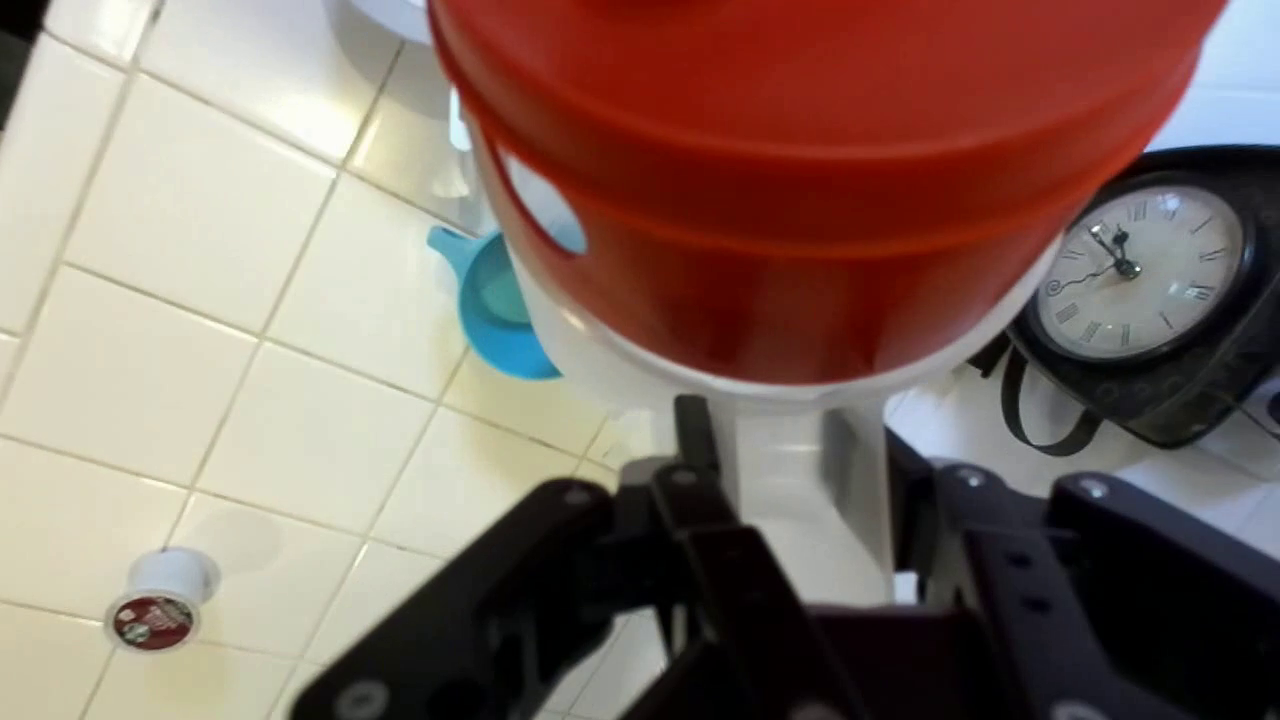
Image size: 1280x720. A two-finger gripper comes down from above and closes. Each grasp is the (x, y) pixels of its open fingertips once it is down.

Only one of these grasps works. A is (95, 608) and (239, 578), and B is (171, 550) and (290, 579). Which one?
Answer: A

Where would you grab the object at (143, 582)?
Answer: [[101, 575], [228, 600]]

